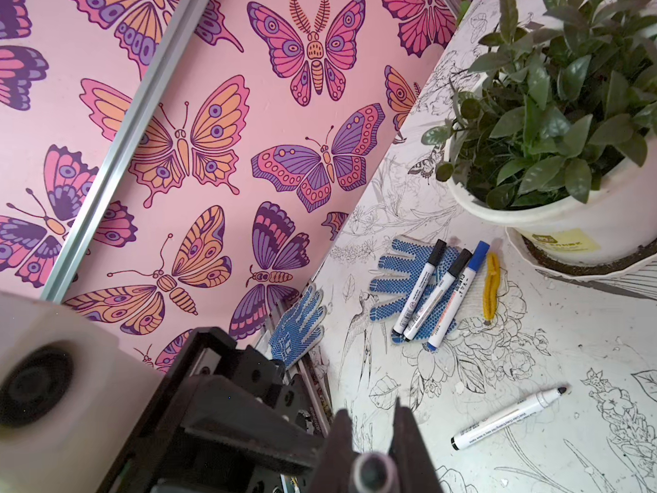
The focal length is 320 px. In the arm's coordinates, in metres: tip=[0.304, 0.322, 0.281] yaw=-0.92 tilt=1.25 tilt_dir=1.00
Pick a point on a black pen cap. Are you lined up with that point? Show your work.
Black pen cap: pixel (463, 258)
Going straight down, the gripper lands at: (620, 465)
Offset right in the image ~ -0.079 m
Offset up in the image ~ 0.203 m
Image right, in the arm's axes = (cos(yaw), sin(yaw)) = (cos(-0.92), sin(-0.92)) = (0.606, -0.796)
Image up, in the arm's axes = (-sin(yaw), cos(yaw)) = (0.796, 0.606)
Move = offset right * image right + offset up * image up = -0.079 * (0.606, -0.796) + 0.203 * (0.796, 0.606) = (0.114, 0.186) m
Goal = tip + move = (0.304, 0.322) + (0.114, 0.186) = (0.418, 0.508) m
Distance to move = sqrt(0.114**2 + 0.186**2) = 0.218 m
Lined up (within 0.02 m)? 0.218 >= 0.02, so no
